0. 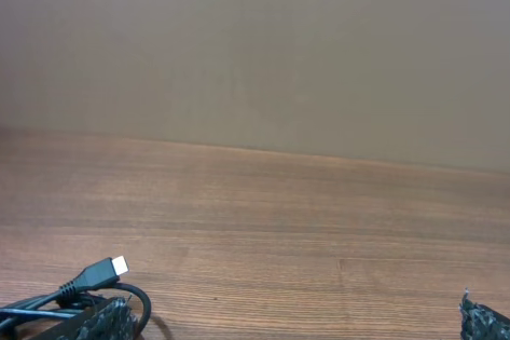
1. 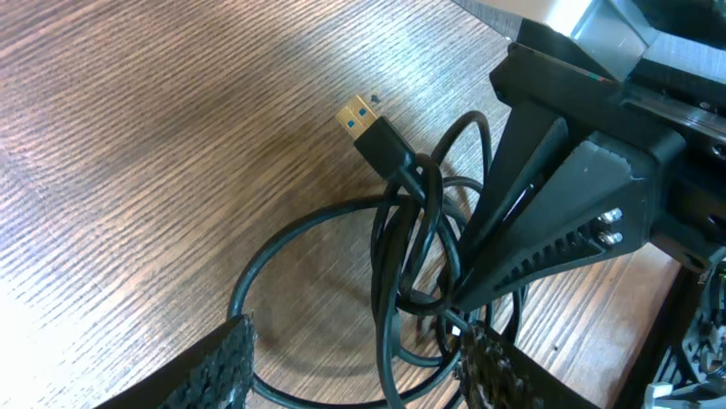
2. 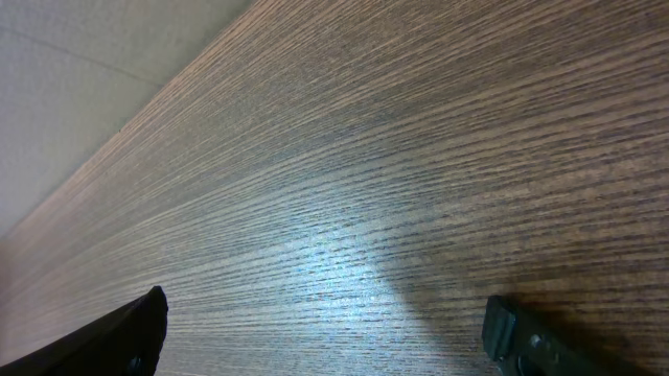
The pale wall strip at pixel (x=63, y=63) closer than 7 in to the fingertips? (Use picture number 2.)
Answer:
No.
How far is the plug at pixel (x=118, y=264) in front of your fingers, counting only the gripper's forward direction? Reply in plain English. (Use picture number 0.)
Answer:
The approach-axis offset between the TCP and the plug at pixel (x=118, y=264) is 6.4 in.
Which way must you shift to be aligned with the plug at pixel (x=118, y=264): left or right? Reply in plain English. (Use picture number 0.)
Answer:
To center on the plug at pixel (x=118, y=264), the arm must translate left.
